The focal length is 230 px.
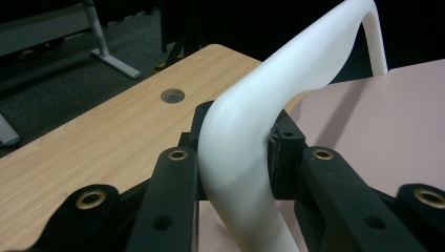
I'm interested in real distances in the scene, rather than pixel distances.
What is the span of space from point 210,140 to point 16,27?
172.2cm

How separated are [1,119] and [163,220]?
165.3cm

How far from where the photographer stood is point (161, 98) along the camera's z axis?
46.5 centimetres

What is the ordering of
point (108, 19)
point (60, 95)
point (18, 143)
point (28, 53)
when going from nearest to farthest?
1. point (18, 143)
2. point (60, 95)
3. point (28, 53)
4. point (108, 19)

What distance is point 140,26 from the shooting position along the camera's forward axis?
2.204m

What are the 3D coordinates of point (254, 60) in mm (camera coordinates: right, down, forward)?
(84, -174, 601)

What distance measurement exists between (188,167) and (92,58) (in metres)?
2.027

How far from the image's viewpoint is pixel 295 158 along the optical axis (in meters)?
0.084

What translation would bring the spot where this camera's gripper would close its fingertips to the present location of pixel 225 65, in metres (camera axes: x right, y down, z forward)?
(0.004, -0.147, 0.464)

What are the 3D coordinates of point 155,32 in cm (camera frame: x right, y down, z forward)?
(-62.7, -87.5, 213.3)

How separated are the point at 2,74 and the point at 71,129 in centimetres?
171.9

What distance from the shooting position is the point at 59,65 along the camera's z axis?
1.661 m

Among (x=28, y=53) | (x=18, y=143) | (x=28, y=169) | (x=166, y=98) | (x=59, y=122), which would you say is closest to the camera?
(x=28, y=169)

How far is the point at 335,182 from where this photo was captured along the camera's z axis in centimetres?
6.4

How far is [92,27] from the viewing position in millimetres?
1553

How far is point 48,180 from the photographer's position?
322 mm

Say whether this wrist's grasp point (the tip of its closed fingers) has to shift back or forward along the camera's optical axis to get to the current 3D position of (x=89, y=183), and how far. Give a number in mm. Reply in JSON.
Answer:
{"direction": "forward", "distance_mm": 217}

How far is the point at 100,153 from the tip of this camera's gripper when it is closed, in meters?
0.327

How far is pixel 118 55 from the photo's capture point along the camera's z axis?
1812mm

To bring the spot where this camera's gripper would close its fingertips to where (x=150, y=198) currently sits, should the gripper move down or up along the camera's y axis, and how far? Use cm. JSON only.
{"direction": "down", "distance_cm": 2.3}

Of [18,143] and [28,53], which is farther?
[28,53]

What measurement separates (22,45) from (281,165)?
5.818 feet

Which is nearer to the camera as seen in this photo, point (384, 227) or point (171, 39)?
point (384, 227)

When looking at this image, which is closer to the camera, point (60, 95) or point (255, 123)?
point (255, 123)

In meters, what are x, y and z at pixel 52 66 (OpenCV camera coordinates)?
(-1.238, -0.435, 1.649)

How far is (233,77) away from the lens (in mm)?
537

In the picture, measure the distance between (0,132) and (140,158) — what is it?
4.245ft
